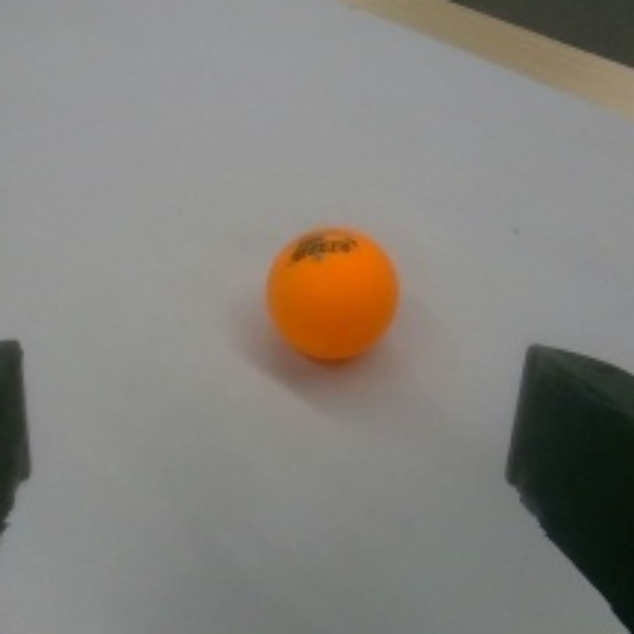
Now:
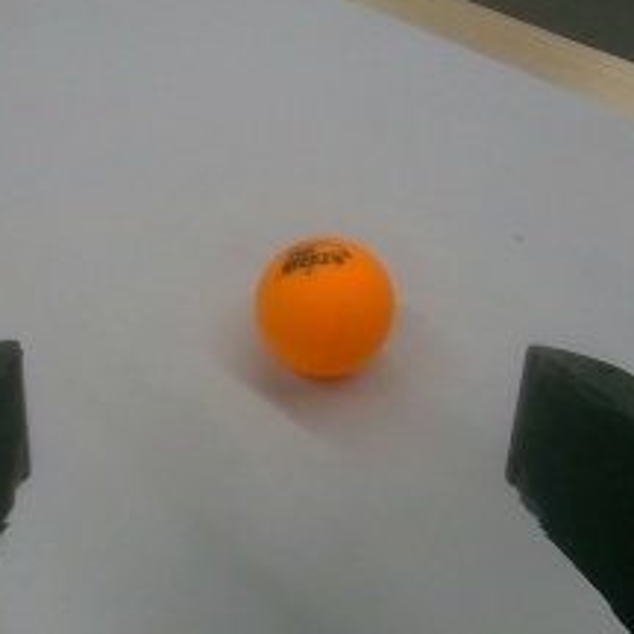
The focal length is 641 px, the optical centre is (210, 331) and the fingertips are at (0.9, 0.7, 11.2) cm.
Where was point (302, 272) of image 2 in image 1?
[312, 260]
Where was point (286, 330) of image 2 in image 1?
[296, 314]
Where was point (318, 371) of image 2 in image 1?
[326, 354]
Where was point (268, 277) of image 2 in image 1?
[279, 264]
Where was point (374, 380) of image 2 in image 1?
[379, 367]
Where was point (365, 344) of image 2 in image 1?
[371, 329]
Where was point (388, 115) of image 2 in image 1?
[391, 115]
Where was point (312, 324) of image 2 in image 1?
[321, 309]
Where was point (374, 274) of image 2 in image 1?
[379, 261]
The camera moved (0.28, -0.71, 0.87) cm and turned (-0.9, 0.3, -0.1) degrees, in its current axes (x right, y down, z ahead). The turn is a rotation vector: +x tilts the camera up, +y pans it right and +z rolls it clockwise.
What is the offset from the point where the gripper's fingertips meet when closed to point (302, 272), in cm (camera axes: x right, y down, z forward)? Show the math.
Match in image 1: (312, 260)
Lens distortion: small
Without the rotation = (312, 260) rotated by (0.9, -0.3, 0.1) degrees = (309, 250)
Shift in y = 250 - 272 = -22 px
Pixels from centre = 250 - 331 = -81 px
Depth = (focal length × move down - pixels from centre × move ahead) / shift = (641 × (-0.71) - (-81) × 0.87) / (-22) = (-455.11 - (-70.47)) / (-22) = -384.64 / (-22) = 17.5 cm
Right of the camera = (x - centre x) × depth / focal length = (302 - 210) × 17.5 / 641 = 2.5 cm
Down from the camera = (y - centre y) × depth / focal length = (272 - 331) × 17.5 / 641 = -1.6 cm
From the fingertips = (right, down, depth) - fingertips = (2.5, -1.6, 17.5) - (0.9, 0.7, 11.2) = (1.6, -2.3, 6.3) cm
Would closing now pinch that exact spot? no
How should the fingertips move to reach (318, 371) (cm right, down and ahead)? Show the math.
Match in image 1: (326, 354)
Lens distortion: small
Without the rotation = (326, 354) rotated by (0.9, -0.3, 0.1) degrees = (322, 344)
Shift in y = 344 - 371 = -27 px
Pixels from centre = 344 - 331 = 13 px
Depth = (focal length × move down - pixels from centre × move ahead) / shift = (641 × (-0.71) - 13 × 0.87) / (-27) = (-455.11 - 11.31) / (-27) = -466.42 / (-27) = 17.3 cm
Right of the camera = (x - centre x) × depth / focal length = (318 - 210) × 17.3 / 641 = 2.9 cm
Down from the camera = (y - centre y) × depth / focal length = (371 - 331) × 17.3 / 641 = 1.1 cm
From the fingertips = (right, down, depth) - fingertips = (2.9, 1.1, 17.3) - (0.9, 0.7, 11.2) = (2.0, 0.4, 6.1) cm
Would closing now pinch that exact spot? no
